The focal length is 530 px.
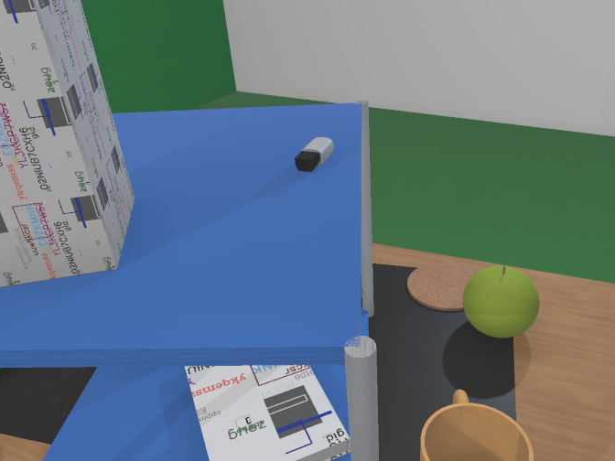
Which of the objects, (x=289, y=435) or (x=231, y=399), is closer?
(x=289, y=435)

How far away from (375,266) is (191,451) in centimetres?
36.0

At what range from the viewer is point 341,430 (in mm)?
481

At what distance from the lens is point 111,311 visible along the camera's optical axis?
0.27 m

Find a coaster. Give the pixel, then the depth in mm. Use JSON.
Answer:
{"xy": [440, 285], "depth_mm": 695}

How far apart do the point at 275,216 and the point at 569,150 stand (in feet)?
8.88

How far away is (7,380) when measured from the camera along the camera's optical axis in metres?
0.62

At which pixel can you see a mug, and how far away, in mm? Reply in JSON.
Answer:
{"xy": [473, 434], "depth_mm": 446}

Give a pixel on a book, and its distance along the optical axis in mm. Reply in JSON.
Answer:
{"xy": [265, 413], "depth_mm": 506}

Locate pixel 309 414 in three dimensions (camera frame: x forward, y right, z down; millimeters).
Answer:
(500, 2, 172)

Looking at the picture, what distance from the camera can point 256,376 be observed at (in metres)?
0.55

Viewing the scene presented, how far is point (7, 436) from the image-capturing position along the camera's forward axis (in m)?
0.55

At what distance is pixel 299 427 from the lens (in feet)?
1.60

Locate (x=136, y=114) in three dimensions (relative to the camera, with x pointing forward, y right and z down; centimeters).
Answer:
(55.1, -17.3, -11.8)

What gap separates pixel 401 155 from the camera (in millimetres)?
2758

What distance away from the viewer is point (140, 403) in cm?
55.6

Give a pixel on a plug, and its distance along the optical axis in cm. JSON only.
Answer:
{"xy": [314, 154], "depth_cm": 38.9}

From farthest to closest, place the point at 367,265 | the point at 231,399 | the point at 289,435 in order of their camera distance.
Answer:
the point at 367,265
the point at 231,399
the point at 289,435

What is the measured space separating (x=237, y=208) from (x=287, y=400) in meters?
0.25

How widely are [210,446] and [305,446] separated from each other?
0.279 ft
